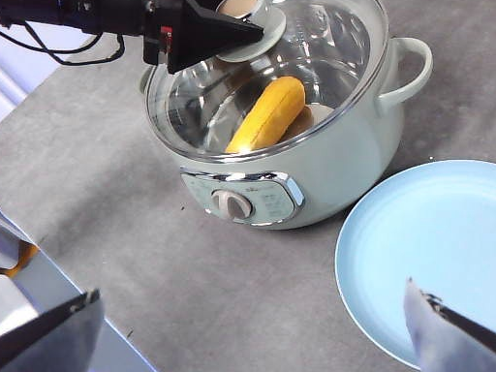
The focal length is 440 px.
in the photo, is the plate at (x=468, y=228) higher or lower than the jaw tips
higher
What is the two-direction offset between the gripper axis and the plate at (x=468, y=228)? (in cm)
19.2 centimetres to the right, 8.2 centimetres down
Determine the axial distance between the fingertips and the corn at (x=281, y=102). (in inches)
13.8 inches
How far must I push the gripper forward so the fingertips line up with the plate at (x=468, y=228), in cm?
25.2 centimetres
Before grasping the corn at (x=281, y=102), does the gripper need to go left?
no
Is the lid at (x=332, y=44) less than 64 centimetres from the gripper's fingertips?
yes
